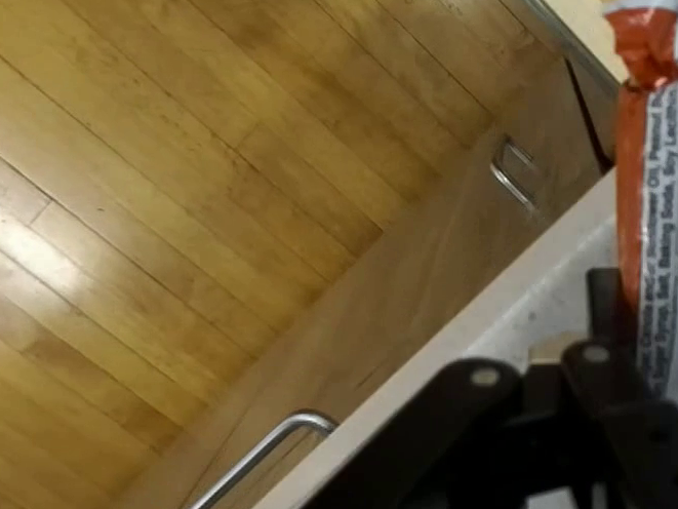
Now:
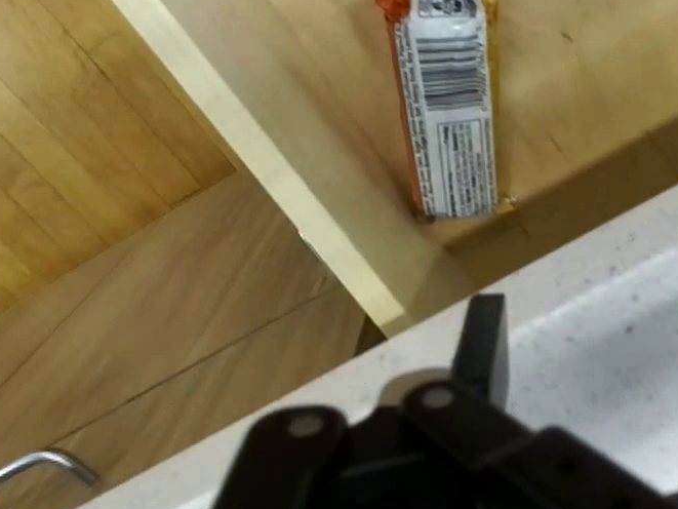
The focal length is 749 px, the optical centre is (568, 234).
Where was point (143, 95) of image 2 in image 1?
[290, 179]
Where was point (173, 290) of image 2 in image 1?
[366, 310]
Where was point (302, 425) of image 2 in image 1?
on the gripper
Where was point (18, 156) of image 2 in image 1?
[190, 264]
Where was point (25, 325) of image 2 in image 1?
[224, 409]
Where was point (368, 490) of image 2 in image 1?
on the gripper
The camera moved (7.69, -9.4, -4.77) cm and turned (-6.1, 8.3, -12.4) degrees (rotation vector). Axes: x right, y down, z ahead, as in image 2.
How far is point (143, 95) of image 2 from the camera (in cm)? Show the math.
Match in image 1: (290, 179)
Lens distortion: small
With the camera's turn undone = (290, 179) rotated by (6.1, -8.3, 12.4) degrees = (182, 16)
Disparity in y = 16 − 95 = -79 px
Pixels from centre = 16 − 234 = -218 px
Depth = (focal length × move down − pixels from centre × move ahead) ÷ disparity = (749 × (-9.4) − (-218) × (-4.77)) ÷ (-79) = (-7040.6 − 1039.86) ÷ (-79) = -8080.46 ÷ (-79) = 102.3 cm
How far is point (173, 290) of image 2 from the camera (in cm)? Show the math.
Match in image 1: (366, 310)
Lens distortion: small
With the camera's turn undone = (366, 310) rotated by (6.1, -8.3, 12.4) degrees = (242, 173)
Disparity in y = 173 − 290 = -117 px
Pixels from centre = 173 − 234 = -61 px
Depth = (focal length × move down − pixels from centre × move ahead) ÷ disparity = (749 × (-9.4) − (-61) × (-4.77)) ÷ (-117) = (-7040.6 − 290.97) ÷ (-117) = -7331.57 ÷ (-117) = 62.7 cm
